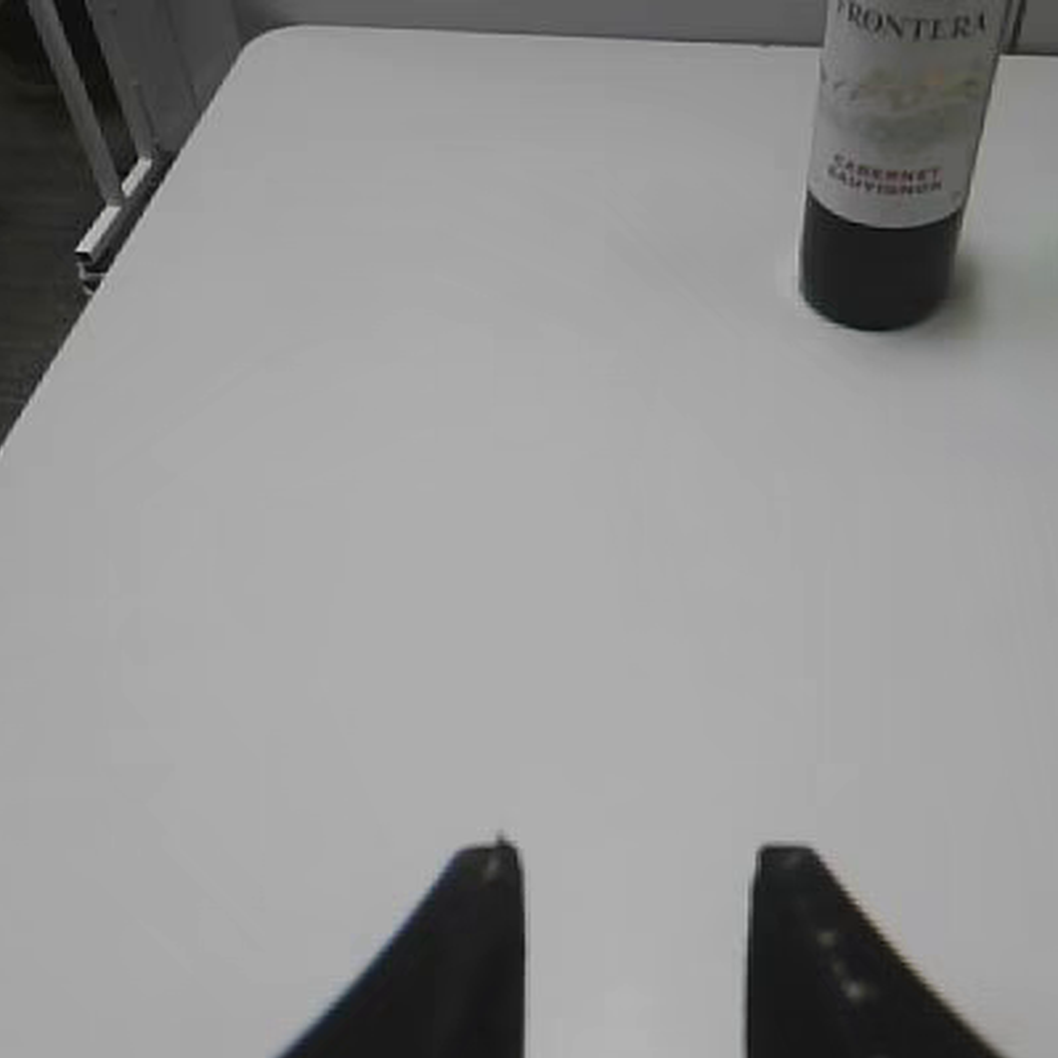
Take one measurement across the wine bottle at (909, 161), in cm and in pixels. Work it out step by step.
Real span ≈ 5.6 cm
Edges: (813, 151), (971, 168)
Span in the image = √((971 - 813)² + (168 - 151)²) = 159 px
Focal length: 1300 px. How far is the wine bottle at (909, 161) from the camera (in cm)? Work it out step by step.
Depth = focal length · real span / span in the image = 1300 · 5.6 / 159 = 45.8 cm
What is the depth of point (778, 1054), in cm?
10.2
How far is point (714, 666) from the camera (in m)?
0.42
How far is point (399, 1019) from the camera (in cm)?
8.7
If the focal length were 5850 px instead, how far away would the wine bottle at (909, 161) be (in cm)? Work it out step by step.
Depth = focal length · real span / span in the image = 5850 · 5.6 / 159 = 206.0 cm
